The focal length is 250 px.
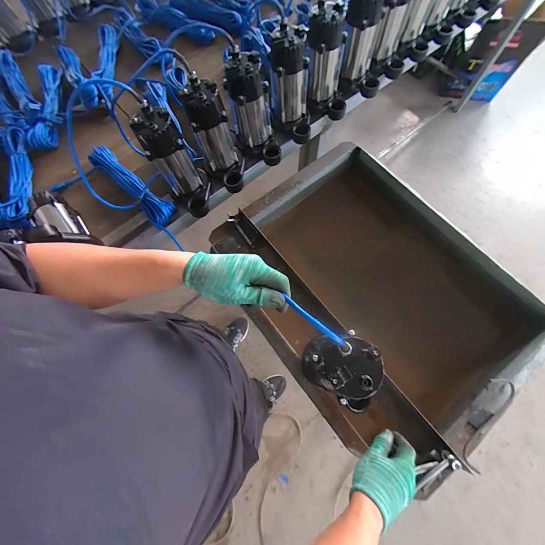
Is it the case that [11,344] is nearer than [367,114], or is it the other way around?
[11,344]

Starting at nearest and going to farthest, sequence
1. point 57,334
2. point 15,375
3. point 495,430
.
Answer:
point 15,375 → point 57,334 → point 495,430

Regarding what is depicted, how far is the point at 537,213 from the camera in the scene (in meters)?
1.629

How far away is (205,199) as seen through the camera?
70.8 cm

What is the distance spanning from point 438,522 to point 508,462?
43.4 centimetres

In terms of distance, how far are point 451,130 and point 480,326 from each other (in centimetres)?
182.7

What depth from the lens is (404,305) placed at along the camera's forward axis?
81.6 centimetres

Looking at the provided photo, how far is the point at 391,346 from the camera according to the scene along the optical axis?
0.806 metres

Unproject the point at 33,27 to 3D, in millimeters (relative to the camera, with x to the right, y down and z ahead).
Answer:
(-983, -1007, 1024)

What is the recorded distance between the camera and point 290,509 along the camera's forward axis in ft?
3.737

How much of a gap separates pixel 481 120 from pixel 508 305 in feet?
6.395

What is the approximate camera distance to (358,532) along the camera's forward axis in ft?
1.065

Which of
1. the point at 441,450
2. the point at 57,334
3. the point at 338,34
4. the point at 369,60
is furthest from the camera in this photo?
the point at 369,60

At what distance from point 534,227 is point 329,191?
162.3cm

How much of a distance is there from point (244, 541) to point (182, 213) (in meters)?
1.429

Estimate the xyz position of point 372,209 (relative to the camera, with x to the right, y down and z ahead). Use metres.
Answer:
(0.334, -0.211, 0.830)

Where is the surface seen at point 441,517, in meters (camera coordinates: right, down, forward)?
(0.713, 1.032, 1.049)

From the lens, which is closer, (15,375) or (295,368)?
(15,375)

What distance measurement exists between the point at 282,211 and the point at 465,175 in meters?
1.642

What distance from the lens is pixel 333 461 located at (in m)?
1.191

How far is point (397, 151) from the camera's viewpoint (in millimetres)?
1793

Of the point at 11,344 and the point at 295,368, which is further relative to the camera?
the point at 295,368

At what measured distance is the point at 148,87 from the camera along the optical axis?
2.840ft
